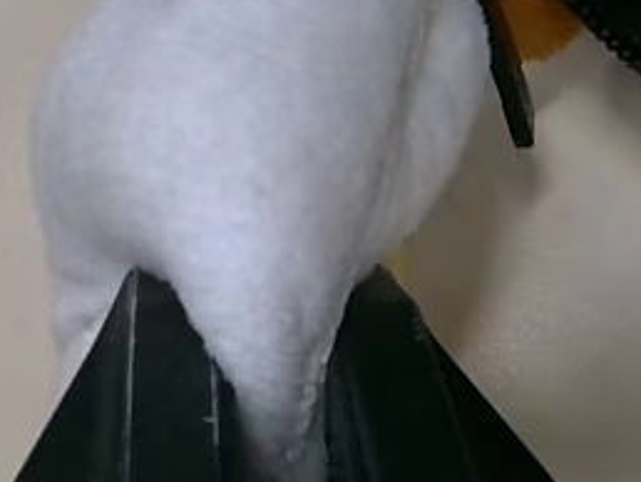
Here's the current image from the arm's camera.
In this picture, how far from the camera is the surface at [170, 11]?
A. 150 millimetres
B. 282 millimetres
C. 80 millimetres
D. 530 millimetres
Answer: C
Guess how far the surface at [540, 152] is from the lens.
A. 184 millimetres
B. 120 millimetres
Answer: B
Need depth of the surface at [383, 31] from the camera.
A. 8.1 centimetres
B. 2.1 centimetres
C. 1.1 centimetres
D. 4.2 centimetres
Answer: A
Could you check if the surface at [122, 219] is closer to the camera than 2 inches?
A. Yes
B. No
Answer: B
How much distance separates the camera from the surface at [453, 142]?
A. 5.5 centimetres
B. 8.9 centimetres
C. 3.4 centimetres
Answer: B
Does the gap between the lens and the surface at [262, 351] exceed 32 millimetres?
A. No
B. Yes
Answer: B
